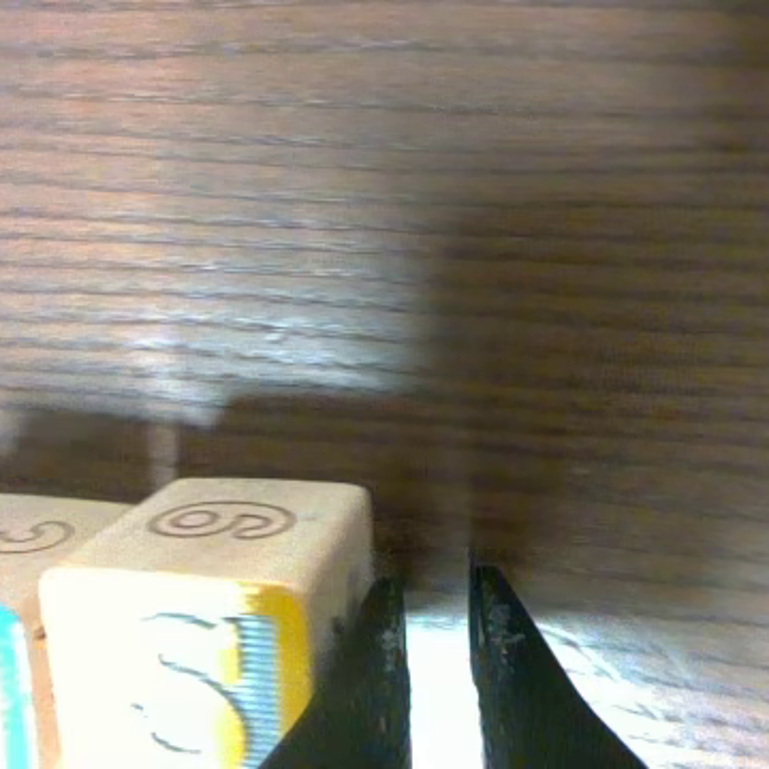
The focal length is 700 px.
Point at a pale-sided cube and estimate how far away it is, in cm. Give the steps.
Location: (199, 605)
Endpoints: (45, 623), (340, 623)
Apparent size = 340 − 45 = 295 px
Actual size ≈ 3.3 cm
Distance = focal length × actual size / apparent size = 700 × 3.3 / 295 = 7.8 cm
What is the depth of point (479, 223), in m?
0.09
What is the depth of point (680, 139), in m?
0.08
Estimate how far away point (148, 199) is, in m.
0.10
